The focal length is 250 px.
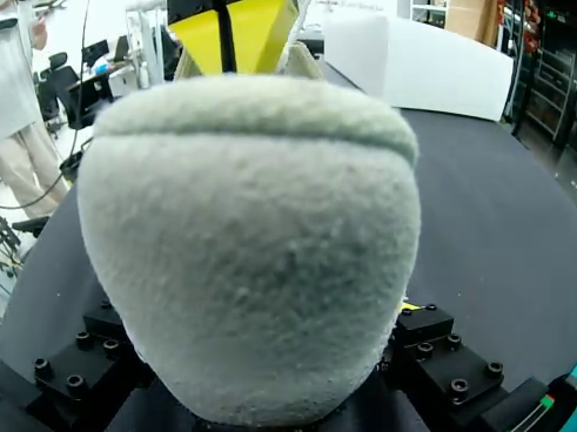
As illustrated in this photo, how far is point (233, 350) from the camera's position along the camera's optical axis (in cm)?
4.4

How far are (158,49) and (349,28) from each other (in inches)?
77.56

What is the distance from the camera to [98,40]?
7.771ft

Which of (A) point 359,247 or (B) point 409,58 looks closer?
(A) point 359,247

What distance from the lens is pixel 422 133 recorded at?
27.4cm

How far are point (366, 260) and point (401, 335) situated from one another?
48mm

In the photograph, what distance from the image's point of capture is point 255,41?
0.067m

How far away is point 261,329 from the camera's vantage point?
42 mm

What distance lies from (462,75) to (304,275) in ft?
1.471

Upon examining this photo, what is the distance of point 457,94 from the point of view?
0.312 m

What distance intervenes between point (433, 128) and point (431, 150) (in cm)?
7.3

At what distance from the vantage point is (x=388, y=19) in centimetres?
23.4

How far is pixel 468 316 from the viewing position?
0.113 meters

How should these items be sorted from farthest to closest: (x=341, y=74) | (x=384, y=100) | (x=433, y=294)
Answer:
(x=341, y=74)
(x=384, y=100)
(x=433, y=294)

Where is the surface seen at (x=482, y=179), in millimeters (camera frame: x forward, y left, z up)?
(209, -213, 37)

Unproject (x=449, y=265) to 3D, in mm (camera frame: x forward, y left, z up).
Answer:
(140, -109, -34)

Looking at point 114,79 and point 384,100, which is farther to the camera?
point 114,79

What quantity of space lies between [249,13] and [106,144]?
6.4 cm

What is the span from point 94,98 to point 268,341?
2.414m

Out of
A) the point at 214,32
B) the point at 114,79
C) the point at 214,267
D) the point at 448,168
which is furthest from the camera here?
the point at 114,79

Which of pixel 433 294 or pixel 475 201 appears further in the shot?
pixel 475 201

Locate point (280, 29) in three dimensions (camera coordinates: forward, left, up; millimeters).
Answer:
(66, 2, 62)

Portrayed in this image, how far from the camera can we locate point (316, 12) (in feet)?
8.808
